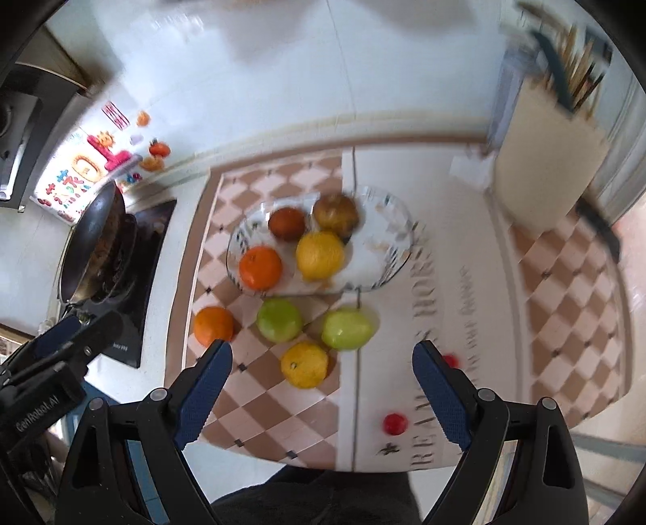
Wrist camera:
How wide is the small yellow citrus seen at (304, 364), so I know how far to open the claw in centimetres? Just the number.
5.7
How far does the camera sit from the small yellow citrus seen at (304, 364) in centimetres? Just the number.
26.4
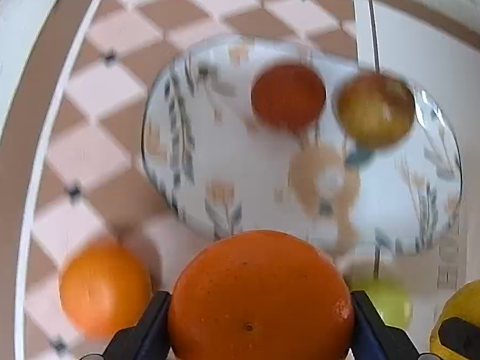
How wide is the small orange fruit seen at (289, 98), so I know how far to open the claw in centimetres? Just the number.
5.2
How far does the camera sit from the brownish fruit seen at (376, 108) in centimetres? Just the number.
22.2
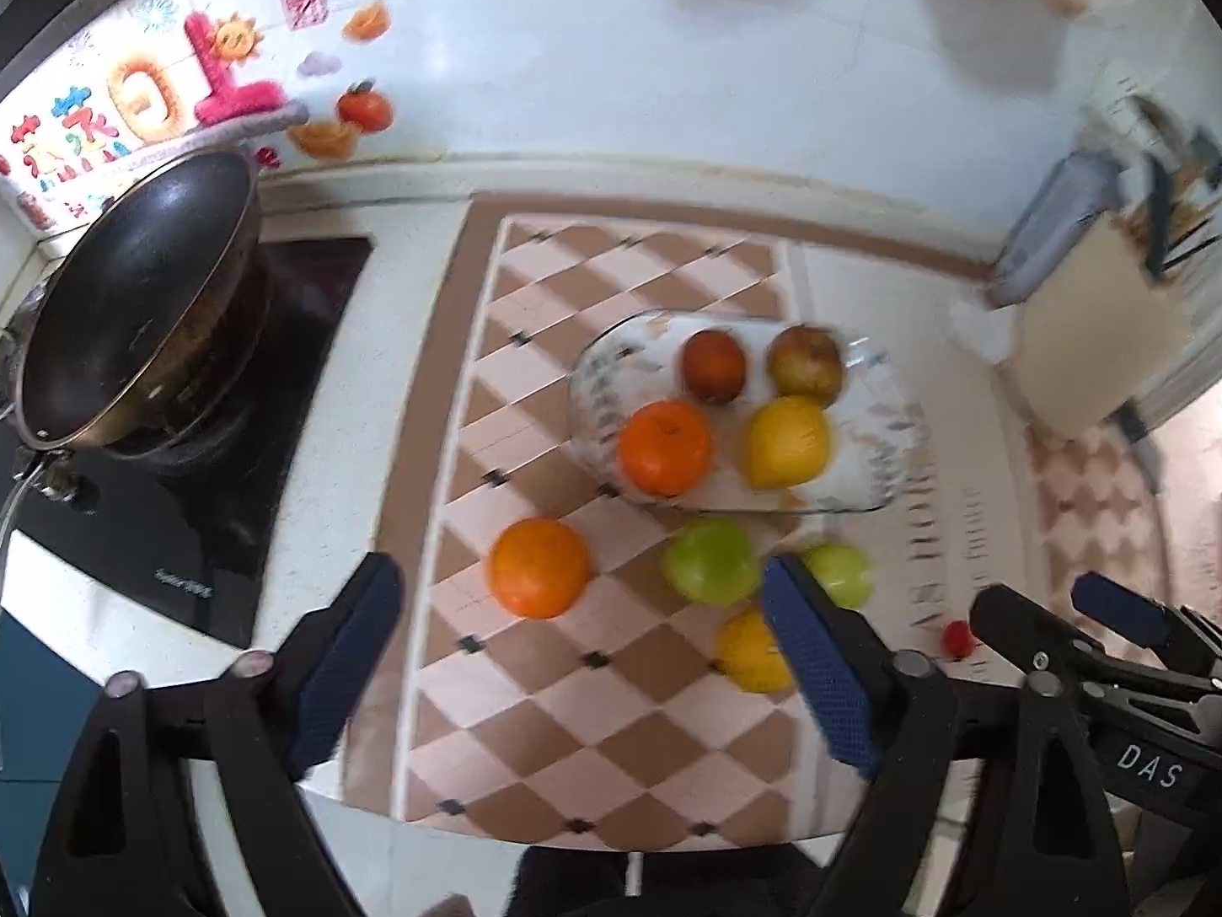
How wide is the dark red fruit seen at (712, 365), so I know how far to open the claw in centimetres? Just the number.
4.8
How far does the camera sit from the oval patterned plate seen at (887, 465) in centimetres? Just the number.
34.7
